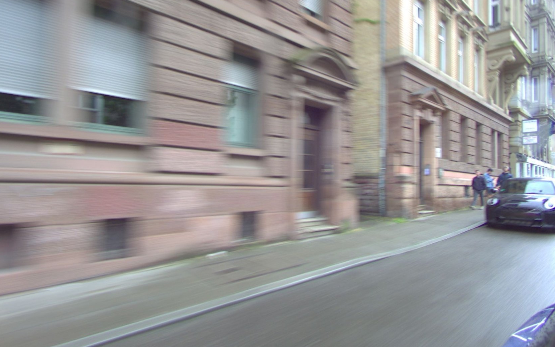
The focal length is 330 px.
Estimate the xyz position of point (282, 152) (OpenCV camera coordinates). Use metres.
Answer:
(0.10, -0.43, 7.06)

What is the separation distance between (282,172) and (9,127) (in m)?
4.66

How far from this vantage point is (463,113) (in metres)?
14.9

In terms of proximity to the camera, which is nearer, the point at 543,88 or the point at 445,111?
the point at 445,111

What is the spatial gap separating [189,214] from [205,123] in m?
1.57

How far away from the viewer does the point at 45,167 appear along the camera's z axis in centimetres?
411

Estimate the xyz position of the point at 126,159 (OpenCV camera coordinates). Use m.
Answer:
(-2.27, -0.20, 4.84)

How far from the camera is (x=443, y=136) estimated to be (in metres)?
14.1

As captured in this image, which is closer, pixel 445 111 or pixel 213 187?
pixel 213 187

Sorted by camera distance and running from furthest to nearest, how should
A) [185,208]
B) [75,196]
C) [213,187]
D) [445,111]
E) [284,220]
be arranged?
1. [445,111]
2. [284,220]
3. [213,187]
4. [185,208]
5. [75,196]

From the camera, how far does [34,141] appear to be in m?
4.11

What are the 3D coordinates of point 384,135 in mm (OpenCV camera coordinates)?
(3569, -1233, 11330)

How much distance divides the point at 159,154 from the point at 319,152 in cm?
445

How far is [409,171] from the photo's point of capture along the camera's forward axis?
36.5ft

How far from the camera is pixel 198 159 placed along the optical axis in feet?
18.5

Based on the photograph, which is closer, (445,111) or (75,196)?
(75,196)

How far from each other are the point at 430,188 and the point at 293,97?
25.5ft

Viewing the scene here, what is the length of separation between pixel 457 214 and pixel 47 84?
41.5ft

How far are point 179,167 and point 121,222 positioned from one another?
119 cm

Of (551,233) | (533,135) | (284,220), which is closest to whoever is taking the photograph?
(284,220)

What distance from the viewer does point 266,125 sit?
6863mm

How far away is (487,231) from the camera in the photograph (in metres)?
8.84

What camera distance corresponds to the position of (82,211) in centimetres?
426
